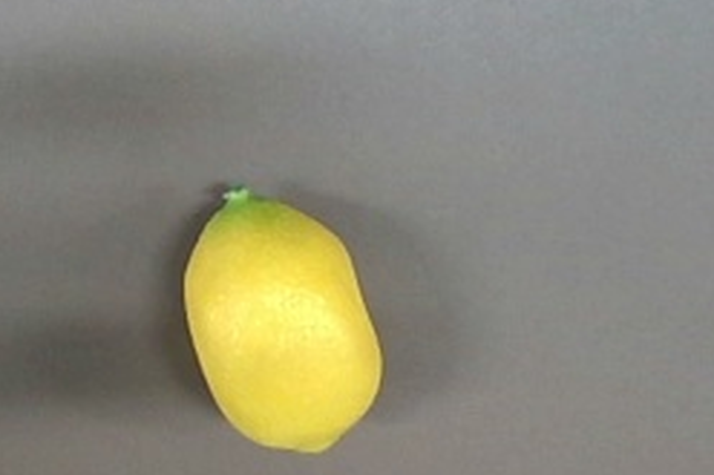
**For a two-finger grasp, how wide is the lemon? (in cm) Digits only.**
6.0

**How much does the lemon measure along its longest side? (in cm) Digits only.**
9.4

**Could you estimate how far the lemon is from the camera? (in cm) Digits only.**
35.4

